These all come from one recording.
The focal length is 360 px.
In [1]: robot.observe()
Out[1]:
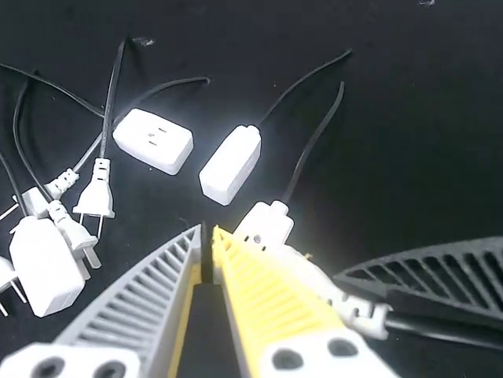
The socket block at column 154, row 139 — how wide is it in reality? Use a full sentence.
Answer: For the socket block at column 154, row 139, the width is 3 cm.
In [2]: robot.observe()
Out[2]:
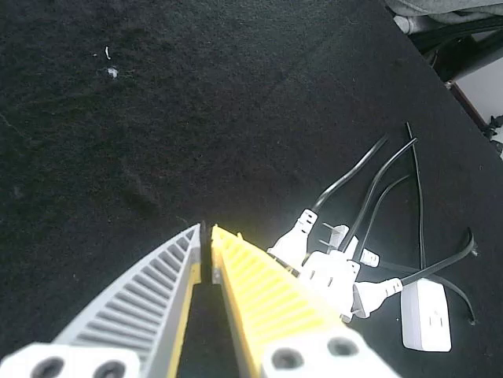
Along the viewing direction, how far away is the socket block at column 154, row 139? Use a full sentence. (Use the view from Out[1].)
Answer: The socket block at column 154, row 139 is at a depth of 24 cm.
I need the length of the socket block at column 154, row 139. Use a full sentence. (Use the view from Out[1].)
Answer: The longest visible dimension of the socket block at column 154, row 139 is 5 cm.
